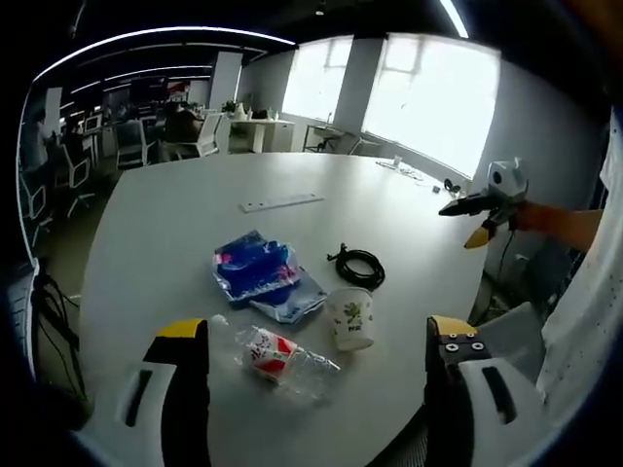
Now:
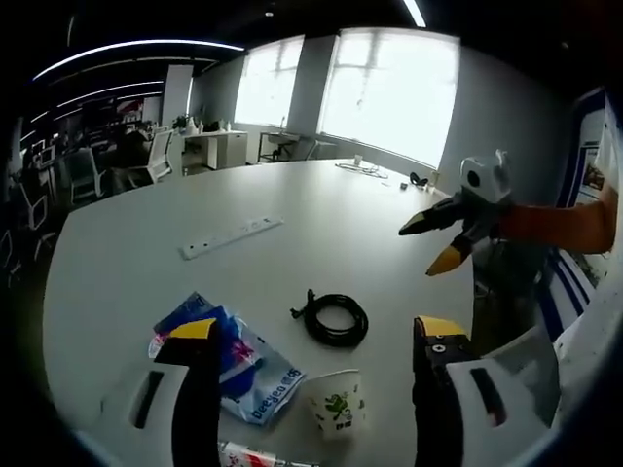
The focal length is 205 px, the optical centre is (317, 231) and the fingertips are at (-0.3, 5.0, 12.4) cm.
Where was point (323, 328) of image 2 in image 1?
[349, 271]
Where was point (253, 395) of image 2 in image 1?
[288, 305]
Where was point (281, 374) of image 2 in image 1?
[312, 293]
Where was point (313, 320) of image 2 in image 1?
[343, 265]
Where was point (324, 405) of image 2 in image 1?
[343, 310]
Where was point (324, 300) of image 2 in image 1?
[353, 253]
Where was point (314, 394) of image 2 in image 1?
[336, 301]
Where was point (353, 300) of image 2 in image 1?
[375, 257]
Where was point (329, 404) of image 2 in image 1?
[347, 309]
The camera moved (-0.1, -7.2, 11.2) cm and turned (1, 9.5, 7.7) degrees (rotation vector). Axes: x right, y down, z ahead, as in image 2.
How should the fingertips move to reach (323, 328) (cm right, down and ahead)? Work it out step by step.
Match in image 1: (349, 271)
Lens distortion: too large to triangulate
Estimated depth ≈ 29.6 cm
Right of the camera ≈ 0.9 cm
Down from the camera ≈ 15.2 cm
Offset = (right, down, depth) − fingertips = (0.9, 15.2, 29.6) − (-0.3, 5.0, 12.4) = (1.2, 10.2, 17.2) cm
Would the fingertips close on that exact spot? no
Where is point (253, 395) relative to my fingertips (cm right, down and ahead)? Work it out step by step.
Match in image 1: (288, 305)
Lens distortion: too large to triangulate
Estimated depth ≈ 18.4 cm
Right of the camera ≈ -7.9 cm
Down from the camera ≈ 20.3 cm
Offset = (right, down, depth) − fingertips = (-7.9, 20.3, 18.4) − (-0.3, 5.0, 12.4) = (-7.6, 15.3, 6.0) cm
Would the fingertips close on that exact spot? no
